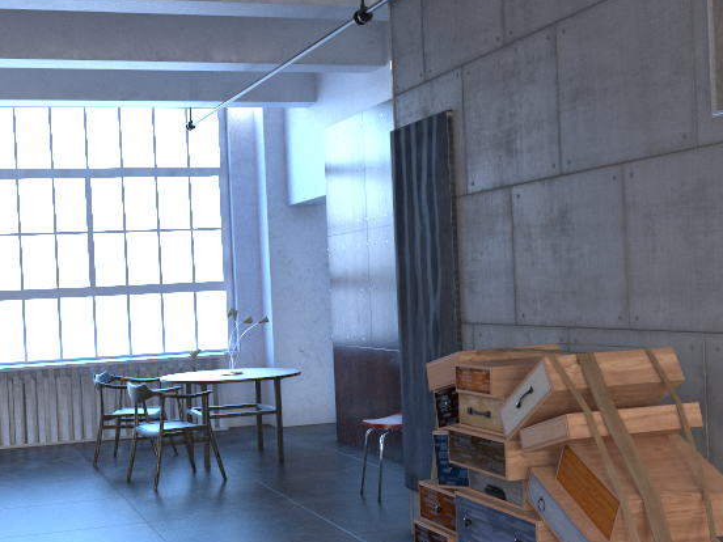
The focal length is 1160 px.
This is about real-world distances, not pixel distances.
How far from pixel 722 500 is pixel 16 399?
31.7 ft

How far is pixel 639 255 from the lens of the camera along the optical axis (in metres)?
4.78

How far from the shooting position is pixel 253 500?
337 inches

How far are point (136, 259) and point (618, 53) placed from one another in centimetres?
896

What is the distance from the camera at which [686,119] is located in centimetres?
445

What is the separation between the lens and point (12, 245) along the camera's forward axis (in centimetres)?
1257

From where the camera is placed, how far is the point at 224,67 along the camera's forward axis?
32.4 ft

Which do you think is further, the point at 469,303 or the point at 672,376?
the point at 469,303

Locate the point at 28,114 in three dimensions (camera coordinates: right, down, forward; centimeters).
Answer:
(-366, -171, 1268)

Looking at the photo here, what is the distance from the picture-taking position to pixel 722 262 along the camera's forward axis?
14.0ft

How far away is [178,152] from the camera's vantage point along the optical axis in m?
13.2

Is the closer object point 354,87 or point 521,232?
point 521,232

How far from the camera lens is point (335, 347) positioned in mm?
11628

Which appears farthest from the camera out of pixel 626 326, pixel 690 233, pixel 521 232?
pixel 521 232

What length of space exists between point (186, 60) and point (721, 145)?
6.10 meters

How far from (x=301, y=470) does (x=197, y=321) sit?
382cm

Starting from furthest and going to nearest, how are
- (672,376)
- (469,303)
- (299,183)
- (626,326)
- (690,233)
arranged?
(299,183) → (469,303) → (626,326) → (690,233) → (672,376)

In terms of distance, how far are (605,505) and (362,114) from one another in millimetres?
7252

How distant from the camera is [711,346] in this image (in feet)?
14.3

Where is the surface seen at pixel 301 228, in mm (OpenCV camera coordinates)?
(-681, -482, 13185)

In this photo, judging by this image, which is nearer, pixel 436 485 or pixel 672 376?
pixel 672 376

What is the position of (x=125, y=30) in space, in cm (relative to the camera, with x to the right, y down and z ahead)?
(-192, -194, 939)

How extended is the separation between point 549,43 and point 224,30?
4819 millimetres
